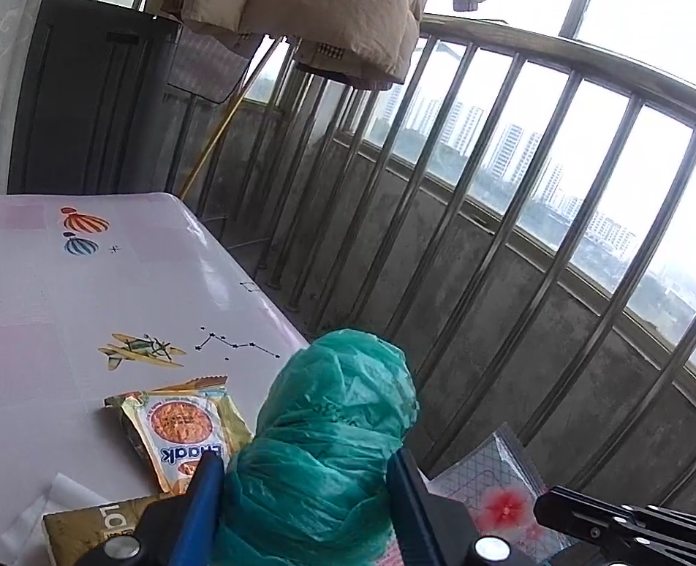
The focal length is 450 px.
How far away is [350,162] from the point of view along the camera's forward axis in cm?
131.8

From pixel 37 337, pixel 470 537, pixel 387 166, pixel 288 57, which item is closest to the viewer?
pixel 470 537

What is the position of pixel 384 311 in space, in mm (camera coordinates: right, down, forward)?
(97, 75, 1182)

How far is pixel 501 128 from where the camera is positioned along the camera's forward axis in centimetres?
89.6

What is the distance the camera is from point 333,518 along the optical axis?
9.7 centimetres

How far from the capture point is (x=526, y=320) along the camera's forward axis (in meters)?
0.82

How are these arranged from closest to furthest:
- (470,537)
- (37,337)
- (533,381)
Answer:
(470,537) → (37,337) → (533,381)

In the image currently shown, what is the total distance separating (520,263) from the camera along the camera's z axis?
90.7cm

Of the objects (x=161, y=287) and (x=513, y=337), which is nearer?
(x=161, y=287)

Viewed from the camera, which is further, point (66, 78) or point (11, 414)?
point (66, 78)

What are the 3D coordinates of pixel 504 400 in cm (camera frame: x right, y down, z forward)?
(36.2, 25.5, 95.7)

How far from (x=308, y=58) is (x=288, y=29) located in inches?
6.66

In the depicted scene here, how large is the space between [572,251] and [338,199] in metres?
0.76

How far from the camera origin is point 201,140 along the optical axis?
1.49 metres

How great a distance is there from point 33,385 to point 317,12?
2.406ft

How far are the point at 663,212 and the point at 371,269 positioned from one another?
749 mm

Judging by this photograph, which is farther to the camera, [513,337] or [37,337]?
[513,337]

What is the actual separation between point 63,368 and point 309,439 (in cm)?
24.9

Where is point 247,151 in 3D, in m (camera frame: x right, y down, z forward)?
(-0.369, -0.512, 1.641)

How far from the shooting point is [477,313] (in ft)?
3.27

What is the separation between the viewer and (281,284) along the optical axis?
1.56 meters

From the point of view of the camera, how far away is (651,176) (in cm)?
64.1

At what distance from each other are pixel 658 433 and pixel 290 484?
87.7cm
